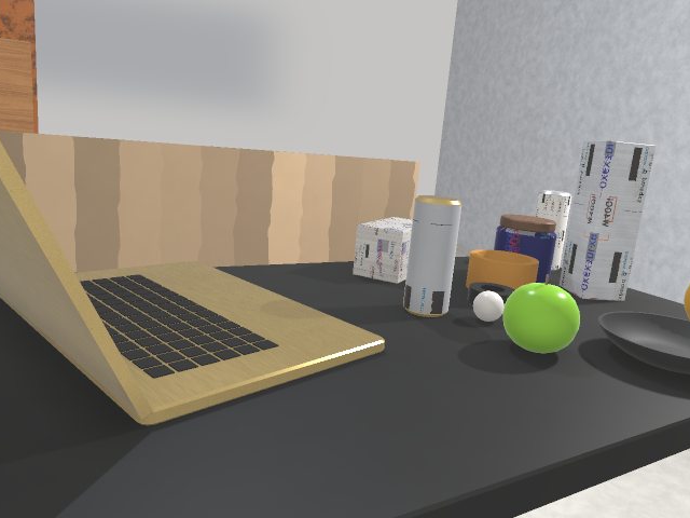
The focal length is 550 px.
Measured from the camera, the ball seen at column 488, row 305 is 61 centimeters away.
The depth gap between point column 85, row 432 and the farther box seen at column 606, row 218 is 40 centimeters.
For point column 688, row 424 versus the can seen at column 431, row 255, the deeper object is the can seen at column 431, row 255.
